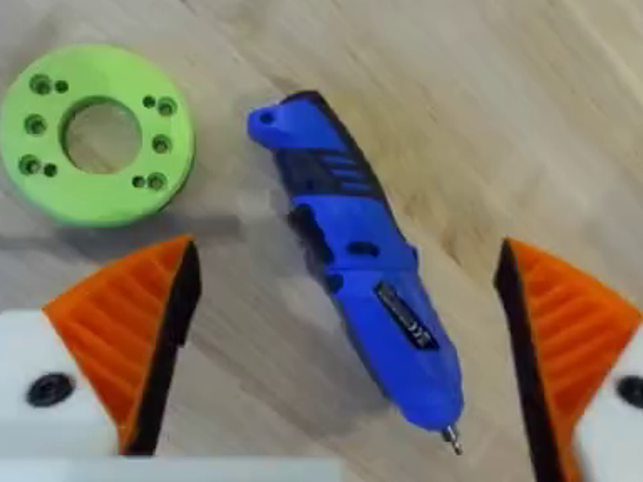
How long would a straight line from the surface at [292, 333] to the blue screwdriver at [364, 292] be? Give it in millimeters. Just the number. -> 60
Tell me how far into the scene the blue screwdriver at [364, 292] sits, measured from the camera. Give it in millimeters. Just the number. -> 313
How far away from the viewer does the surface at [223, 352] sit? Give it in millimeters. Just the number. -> 338
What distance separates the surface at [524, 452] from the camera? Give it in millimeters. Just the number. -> 400
